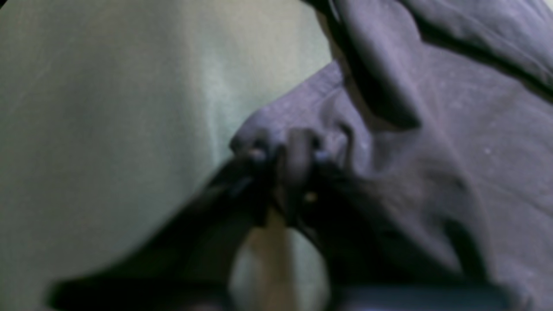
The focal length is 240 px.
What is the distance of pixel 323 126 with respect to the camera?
0.130 m

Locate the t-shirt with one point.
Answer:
[431,151]

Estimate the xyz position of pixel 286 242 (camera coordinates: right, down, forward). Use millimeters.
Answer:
(3, 42, 116)

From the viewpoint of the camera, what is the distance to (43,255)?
111mm

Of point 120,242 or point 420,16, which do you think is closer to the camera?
point 120,242

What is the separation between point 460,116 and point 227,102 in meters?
0.141

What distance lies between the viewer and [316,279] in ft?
0.375

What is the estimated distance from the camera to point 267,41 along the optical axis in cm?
15.3

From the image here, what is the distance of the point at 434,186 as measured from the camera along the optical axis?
125 millimetres

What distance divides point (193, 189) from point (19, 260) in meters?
0.088

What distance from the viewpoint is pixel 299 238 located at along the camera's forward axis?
0.116 meters

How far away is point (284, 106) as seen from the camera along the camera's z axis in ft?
0.425

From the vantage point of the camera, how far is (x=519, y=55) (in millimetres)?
145

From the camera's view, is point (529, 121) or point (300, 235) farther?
point (529, 121)

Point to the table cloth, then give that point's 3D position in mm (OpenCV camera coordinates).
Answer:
(108,129), at (-96, -16, 130)

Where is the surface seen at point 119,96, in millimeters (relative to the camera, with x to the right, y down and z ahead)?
(-94, -36, 136)

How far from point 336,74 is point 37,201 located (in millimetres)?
176

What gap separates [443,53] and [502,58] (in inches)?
1.38
